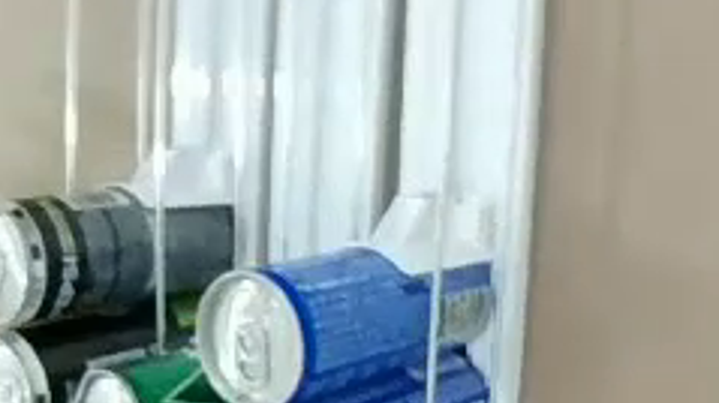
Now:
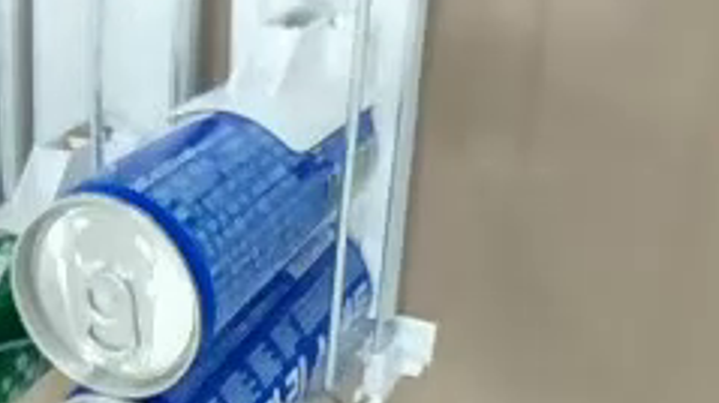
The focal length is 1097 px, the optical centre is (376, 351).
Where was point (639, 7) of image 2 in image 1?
[676, 183]
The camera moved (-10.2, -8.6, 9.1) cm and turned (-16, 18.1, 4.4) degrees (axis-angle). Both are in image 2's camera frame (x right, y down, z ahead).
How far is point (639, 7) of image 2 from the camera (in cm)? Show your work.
In image 1: (676, 183)
Lens distortion: too large to triangulate
Depth by eye ≈ 31.6 cm
